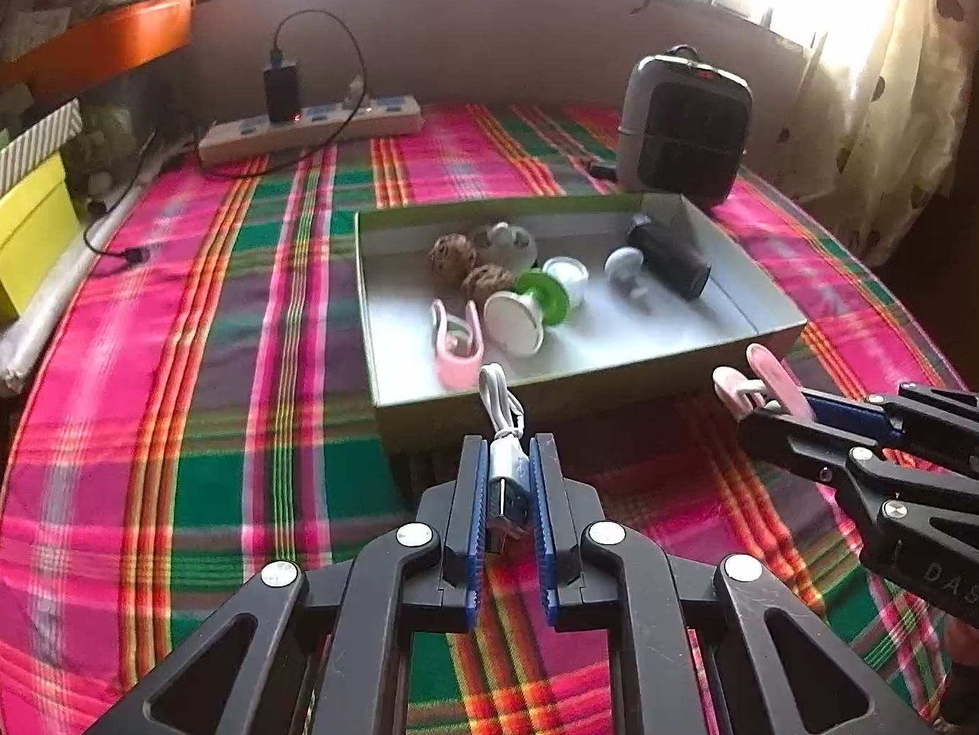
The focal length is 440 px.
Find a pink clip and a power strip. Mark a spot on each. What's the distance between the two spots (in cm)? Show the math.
Pink clip: pixel (456, 337), depth ≈ 20.8 cm
Power strip: pixel (385, 115), depth ≈ 41.7 cm
Offset in the image plane ≈ 25.9 cm
Depth offset = 41.7 - 20.8 = 20.9 cm
Straight-line distance = √(offset in the image plane² + depth offset²) = √(25.9² + 20.9²) = 33.3 cm
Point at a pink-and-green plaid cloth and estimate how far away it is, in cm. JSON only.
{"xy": [194, 441], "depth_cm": 16.6}
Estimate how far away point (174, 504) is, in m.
0.143
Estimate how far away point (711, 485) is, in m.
0.181
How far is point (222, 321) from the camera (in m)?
0.221
